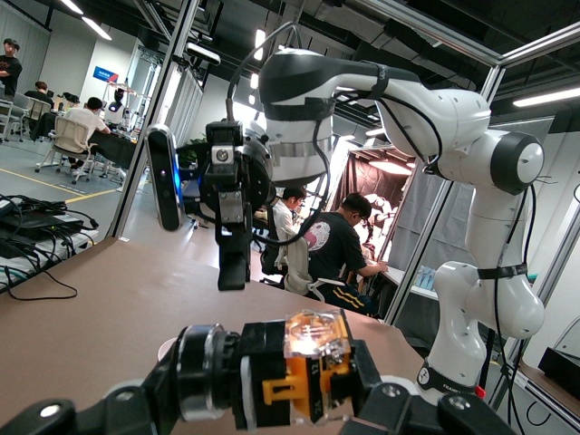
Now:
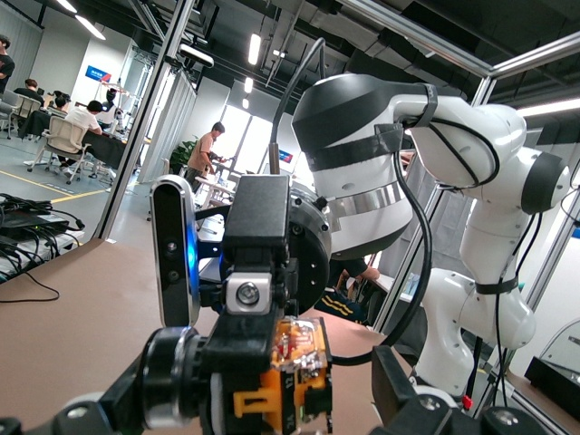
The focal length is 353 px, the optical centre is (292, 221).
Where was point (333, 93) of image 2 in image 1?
moved
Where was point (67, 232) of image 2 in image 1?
[82, 231]
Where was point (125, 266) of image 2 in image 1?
[139, 264]
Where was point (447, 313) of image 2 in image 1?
[455, 302]
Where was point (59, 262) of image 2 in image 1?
[75, 261]
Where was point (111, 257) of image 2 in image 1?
[125, 255]
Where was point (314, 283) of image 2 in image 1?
moved
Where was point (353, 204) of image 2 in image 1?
moved
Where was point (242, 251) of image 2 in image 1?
moved
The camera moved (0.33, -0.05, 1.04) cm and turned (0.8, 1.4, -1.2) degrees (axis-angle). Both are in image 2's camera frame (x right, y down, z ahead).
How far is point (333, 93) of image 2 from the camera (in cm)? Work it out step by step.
Same point in image 1: it moved, so can't triangulate
Estimated depth ≈ 37.0 cm
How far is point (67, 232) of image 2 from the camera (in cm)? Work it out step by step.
Same point in image 1: (82, 231)
Lens distortion: small
Corrected for the turn = (82, 231) rotated by (-0.8, -1.4, 1.2) degrees = (70, 232)
Shift in x = 70 − 67 = 3 px, too small to triangulate
Estimated depth ≈ 125.4 cm
